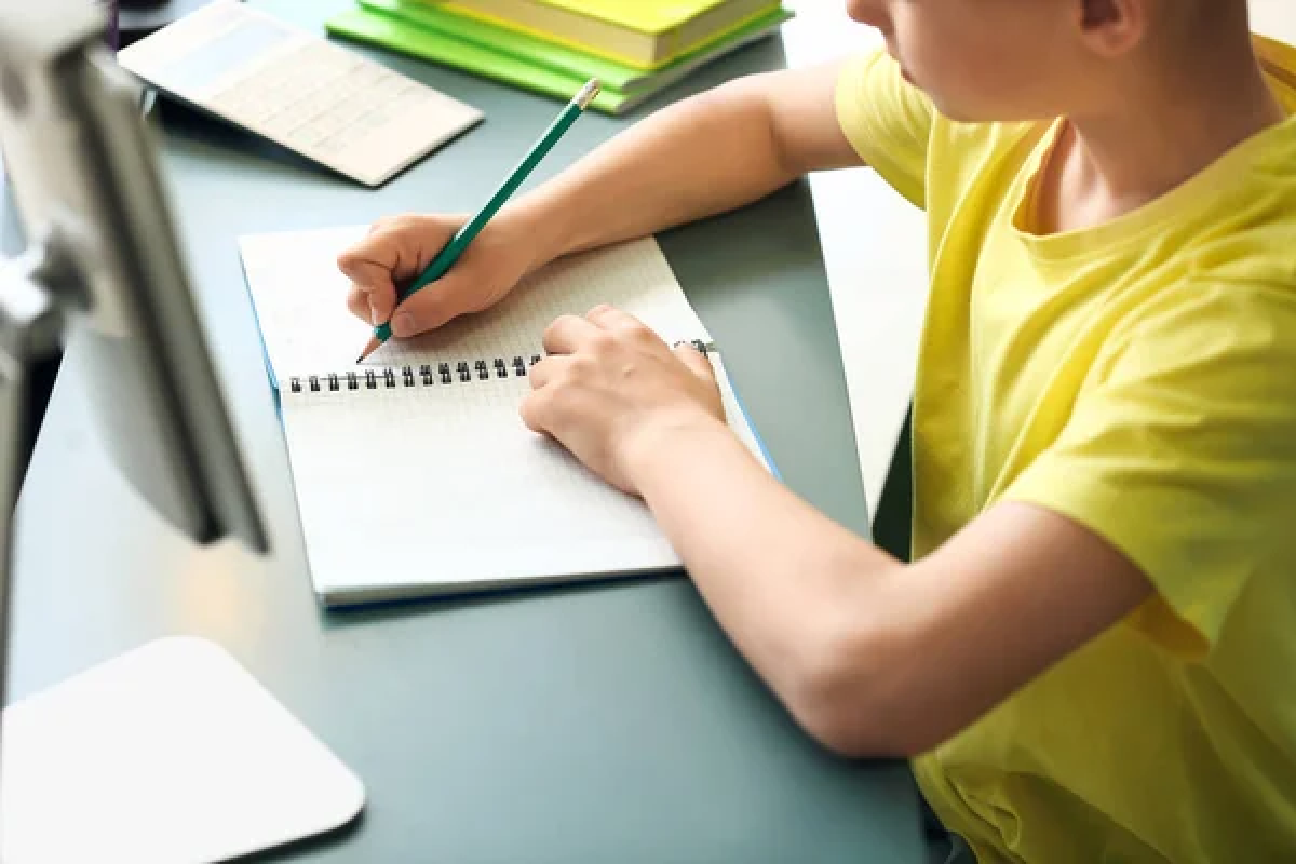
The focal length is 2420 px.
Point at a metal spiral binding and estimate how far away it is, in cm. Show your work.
Position in the image: (409, 376)
Opposite edges: (288, 385), (538, 361)
Span in the image = √((538 - 288)² + (385 - 361)²) = 251 px
Real span ≈ 11.7 cm
Depth = focal length × real span / span in the image = 2420 × 11.7 / 251 = 112.8 cm
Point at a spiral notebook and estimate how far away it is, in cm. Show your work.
Position in the image: (452, 428)
Opposite edges: (275, 385), (767, 467)
Span in the image = √((767 - 275)² + (467 - 385)²) = 499 px
Real span ≈ 22.5 cm
Depth = focal length × real span / span in the image = 2420 × 22.5 / 499 = 109.1 cm
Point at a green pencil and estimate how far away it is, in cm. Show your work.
Position in the image: (491, 206)
Opposite edges: (357, 361), (597, 78)
Span in the image = √((597 - 357)² + (361 - 78)²) = 371 px
Real span ≈ 17.9 cm
Depth = focal length × real span / span in the image = 2420 × 17.9 / 371 = 116.8 cm
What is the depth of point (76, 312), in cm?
74.5
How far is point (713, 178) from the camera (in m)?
1.265
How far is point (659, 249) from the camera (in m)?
1.243
